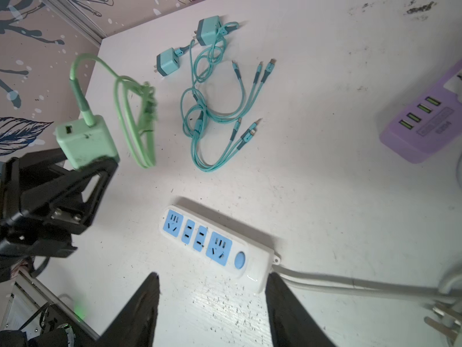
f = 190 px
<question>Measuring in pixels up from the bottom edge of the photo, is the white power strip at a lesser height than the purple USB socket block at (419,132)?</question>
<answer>yes</answer>
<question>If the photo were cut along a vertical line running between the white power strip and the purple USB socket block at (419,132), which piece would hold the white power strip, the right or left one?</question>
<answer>left</answer>
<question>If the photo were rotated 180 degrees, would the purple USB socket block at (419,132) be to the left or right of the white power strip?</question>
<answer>left</answer>
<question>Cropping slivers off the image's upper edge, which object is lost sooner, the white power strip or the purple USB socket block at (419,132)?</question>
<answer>the purple USB socket block</answer>
